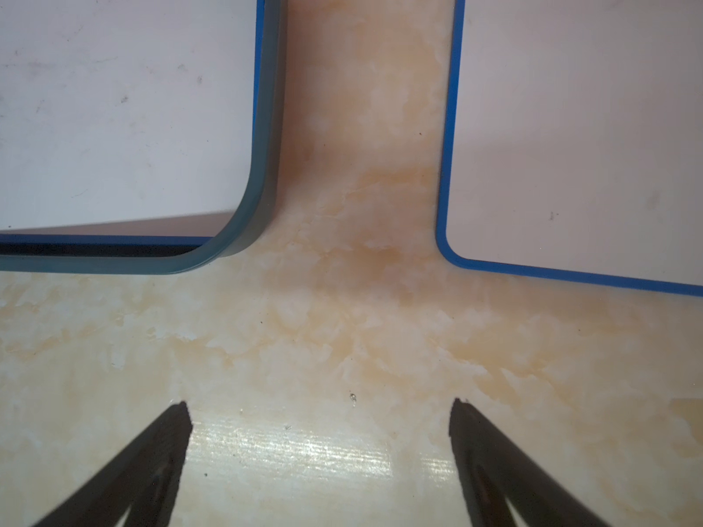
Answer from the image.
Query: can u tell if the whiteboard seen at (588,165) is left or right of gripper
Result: Confirmed: right.
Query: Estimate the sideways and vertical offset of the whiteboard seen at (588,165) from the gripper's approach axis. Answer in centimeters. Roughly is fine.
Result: Shift 17 cm to the right and 5 cm up.
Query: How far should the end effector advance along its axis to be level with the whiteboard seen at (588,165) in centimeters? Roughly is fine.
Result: I'd say 13 cm.
